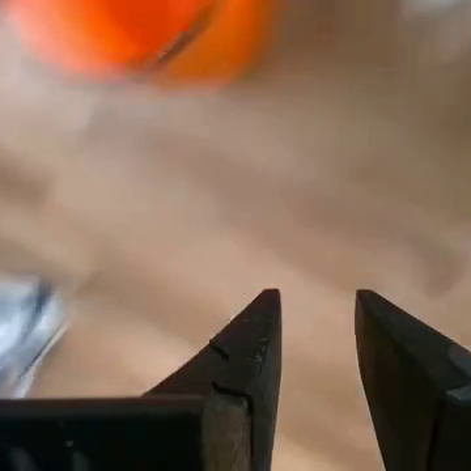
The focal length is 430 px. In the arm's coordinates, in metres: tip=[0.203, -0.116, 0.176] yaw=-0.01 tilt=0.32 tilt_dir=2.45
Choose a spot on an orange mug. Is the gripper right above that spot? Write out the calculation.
Orange mug: pixel (102, 45)
Spot straight below the gripper: (364, 221)
Error right in the image ≈ -0.153 m
Error up in the image ≈ 0.107 m
Image right, in the arm's axes = (cos(yaw), sin(yaw)) = (cos(-0.01), sin(-0.01)) = (1.000, -0.010)
Image up, in the arm's axes = (-sin(yaw), cos(yaw)) = (0.010, 1.000)
Move = error right · image right + error up · image up = -0.153 · (1.000, -0.010) + 0.107 · (0.010, 1.000) = (-0.152, 0.109) m
New position = tip + move = (0.203, -0.116) + (-0.152, 0.109) = (0.051, -0.007) m
Length of the move = √((-0.152)² + 0.109²) = 0.187 m
Lined up (within 0.02 m)? 0.187 ≥ 0.02, so no
